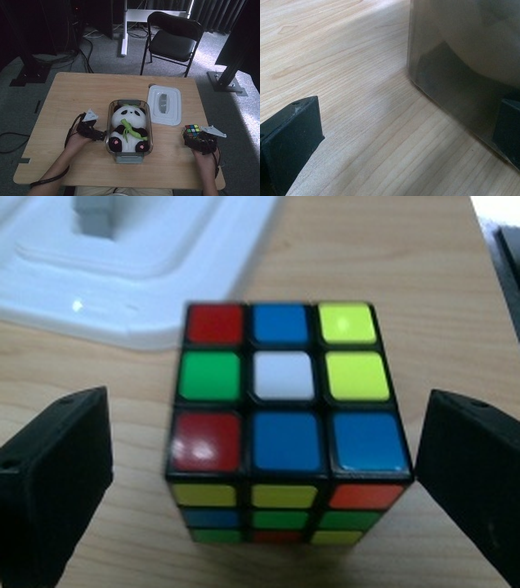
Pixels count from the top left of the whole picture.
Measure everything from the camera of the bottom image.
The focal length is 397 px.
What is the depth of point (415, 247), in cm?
21.5
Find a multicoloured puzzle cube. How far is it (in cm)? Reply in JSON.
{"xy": [286, 421], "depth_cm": 9.6}
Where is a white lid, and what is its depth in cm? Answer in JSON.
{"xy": [113, 256], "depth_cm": 20.7}
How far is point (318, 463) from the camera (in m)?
0.090
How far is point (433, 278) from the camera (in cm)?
20.1
